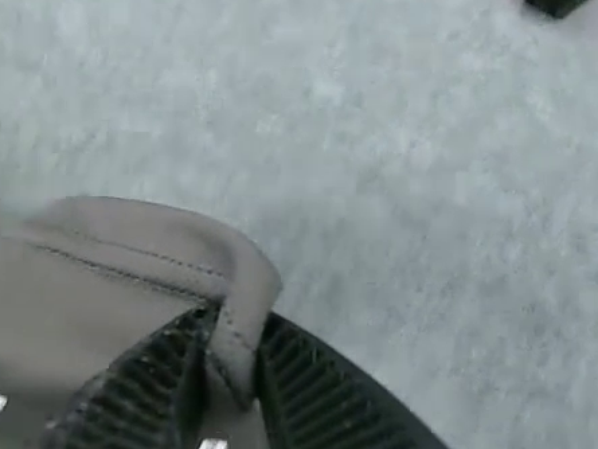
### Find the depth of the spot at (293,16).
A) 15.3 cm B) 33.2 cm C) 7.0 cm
B

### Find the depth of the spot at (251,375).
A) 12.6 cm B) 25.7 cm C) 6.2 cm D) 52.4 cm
A

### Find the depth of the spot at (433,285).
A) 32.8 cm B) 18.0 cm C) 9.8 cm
A

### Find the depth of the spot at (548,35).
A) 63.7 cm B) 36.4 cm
B

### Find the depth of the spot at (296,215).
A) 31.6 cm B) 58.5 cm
A

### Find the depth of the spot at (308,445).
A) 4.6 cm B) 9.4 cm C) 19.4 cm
B

